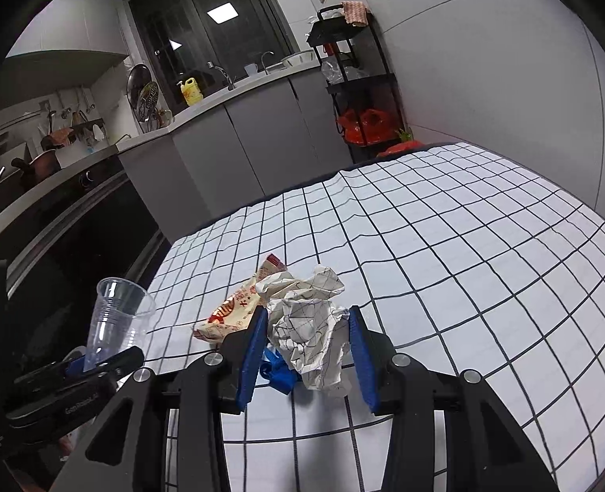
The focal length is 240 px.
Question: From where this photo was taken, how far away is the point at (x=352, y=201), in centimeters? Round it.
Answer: Around 34 cm.

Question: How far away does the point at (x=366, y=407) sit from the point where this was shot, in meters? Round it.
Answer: Around 0.12 m.

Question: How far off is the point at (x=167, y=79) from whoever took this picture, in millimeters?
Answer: Around 1420 mm.

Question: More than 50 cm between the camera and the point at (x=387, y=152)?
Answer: Yes.

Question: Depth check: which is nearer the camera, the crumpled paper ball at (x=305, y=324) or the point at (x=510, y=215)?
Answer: The crumpled paper ball at (x=305, y=324).

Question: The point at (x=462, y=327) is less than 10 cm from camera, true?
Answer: No.

